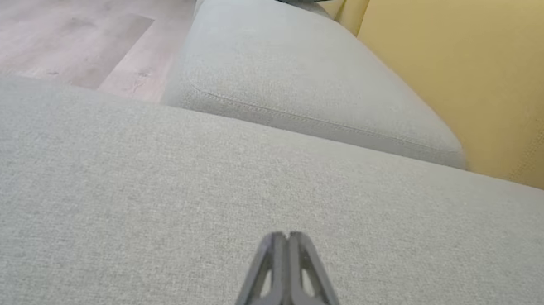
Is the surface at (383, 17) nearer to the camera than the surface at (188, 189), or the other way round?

The surface at (188, 189)

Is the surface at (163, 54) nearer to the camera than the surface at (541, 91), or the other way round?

The surface at (541, 91)

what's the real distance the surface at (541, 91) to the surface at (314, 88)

384 millimeters

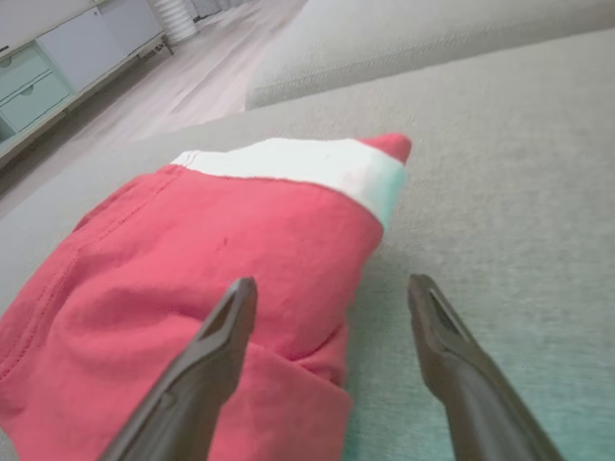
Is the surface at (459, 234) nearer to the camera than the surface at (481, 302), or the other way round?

The surface at (481, 302)

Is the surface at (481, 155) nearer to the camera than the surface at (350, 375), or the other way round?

The surface at (350, 375)

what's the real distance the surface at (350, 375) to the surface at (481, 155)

135 millimeters

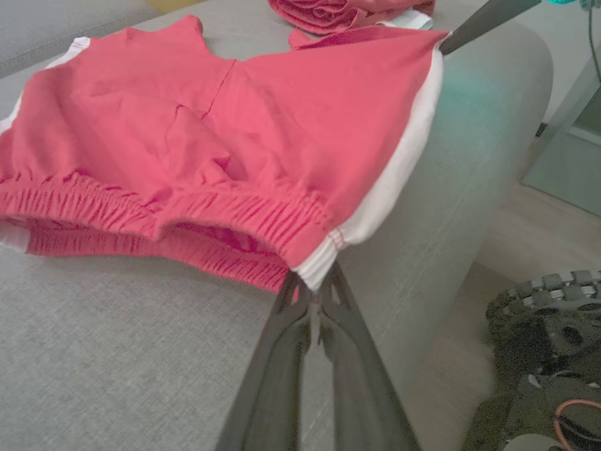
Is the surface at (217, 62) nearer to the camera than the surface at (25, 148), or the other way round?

The surface at (25, 148)

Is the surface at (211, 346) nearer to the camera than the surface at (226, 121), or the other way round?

The surface at (211, 346)

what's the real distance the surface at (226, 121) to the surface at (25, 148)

115 millimeters

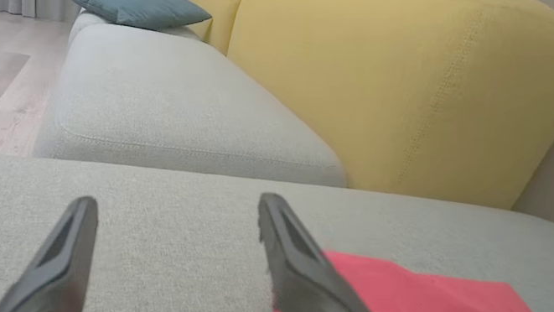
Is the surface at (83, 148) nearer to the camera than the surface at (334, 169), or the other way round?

The surface at (83, 148)

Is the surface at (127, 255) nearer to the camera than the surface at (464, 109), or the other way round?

The surface at (127, 255)

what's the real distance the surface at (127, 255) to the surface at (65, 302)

252 millimeters

